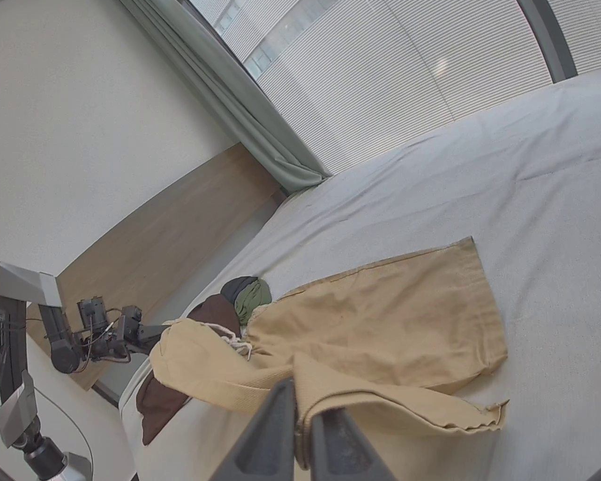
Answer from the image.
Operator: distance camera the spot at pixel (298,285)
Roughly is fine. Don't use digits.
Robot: five hundred seventy-seven millimetres
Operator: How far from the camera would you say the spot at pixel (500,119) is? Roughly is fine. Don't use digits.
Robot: six hundred seven millimetres
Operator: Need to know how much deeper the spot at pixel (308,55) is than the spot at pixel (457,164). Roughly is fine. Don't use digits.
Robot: five hundred fifty-five millimetres
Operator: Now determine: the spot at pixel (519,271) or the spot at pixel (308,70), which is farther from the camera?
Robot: the spot at pixel (308,70)
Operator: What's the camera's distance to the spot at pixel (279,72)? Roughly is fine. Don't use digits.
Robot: one thousand two hundred forty-seven millimetres
